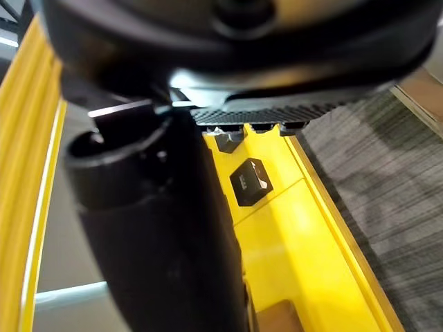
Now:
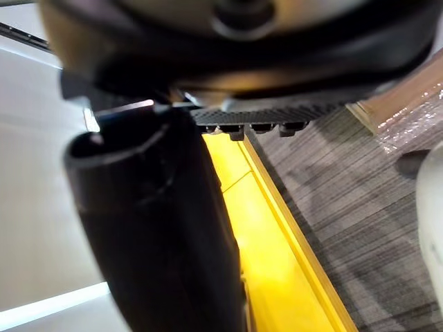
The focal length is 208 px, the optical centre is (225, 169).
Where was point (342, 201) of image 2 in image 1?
[405, 214]
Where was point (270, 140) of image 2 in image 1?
[323, 147]
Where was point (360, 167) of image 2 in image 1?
[429, 178]
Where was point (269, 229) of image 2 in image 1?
[321, 237]
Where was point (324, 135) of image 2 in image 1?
[386, 142]
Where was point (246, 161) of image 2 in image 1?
[299, 168]
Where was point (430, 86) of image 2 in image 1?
out of view
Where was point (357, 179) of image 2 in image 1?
[424, 191]
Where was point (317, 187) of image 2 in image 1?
[376, 197]
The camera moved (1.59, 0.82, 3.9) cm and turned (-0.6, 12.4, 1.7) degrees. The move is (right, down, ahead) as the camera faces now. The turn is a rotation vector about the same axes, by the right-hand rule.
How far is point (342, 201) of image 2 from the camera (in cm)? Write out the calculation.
Match in image 1: (405, 214)
Lens distortion: small
Corrected for the turn = (405, 214) rotated by (0.6, -12.4, -1.7) degrees = (339, 202)
Shift in x = 339 − 342 = -3 px, too small to triangulate
Depth ≈ 57.2 cm
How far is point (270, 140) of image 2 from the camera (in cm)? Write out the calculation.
Match in image 1: (323, 147)
Lens distortion: small
Corrected for the turn = (323, 147) rotated by (0.6, -12.4, -1.7) degrees = (272, 144)
Shift in y = 144 − 140 = 4 px, too small to triangulate
Depth ≈ 71.8 cm
